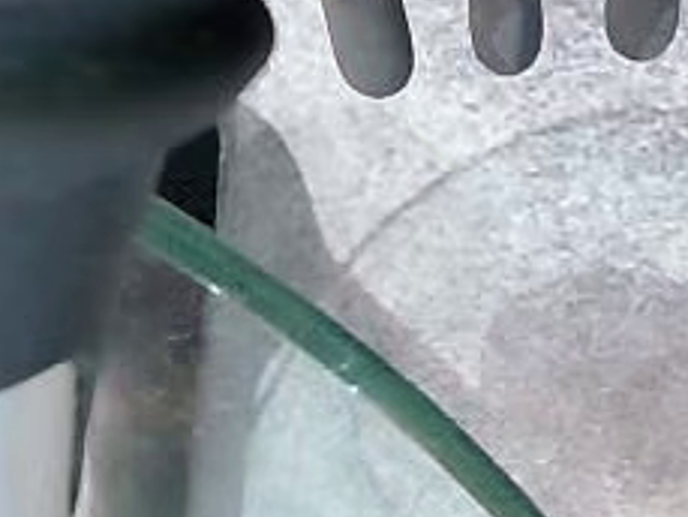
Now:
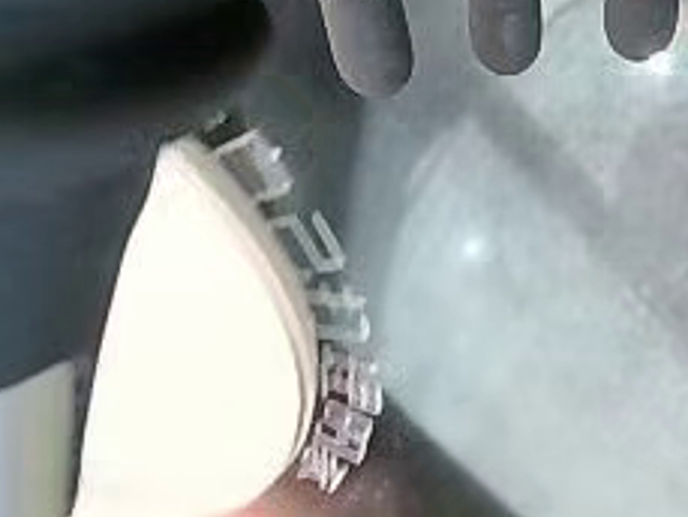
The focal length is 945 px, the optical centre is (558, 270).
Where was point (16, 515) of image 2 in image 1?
on the gripper
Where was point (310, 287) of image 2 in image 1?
out of view
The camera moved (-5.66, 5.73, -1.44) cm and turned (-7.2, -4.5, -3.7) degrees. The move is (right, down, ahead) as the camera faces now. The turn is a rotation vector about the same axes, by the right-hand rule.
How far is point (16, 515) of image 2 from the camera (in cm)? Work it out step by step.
Same point in image 1: it moves with the camera, so can't triangulate
Depth by eye ~ 6.3 cm
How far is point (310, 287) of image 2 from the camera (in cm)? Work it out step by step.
Same point in image 1: out of view, so can't triangulate
Depth by eye ~ 29.7 cm
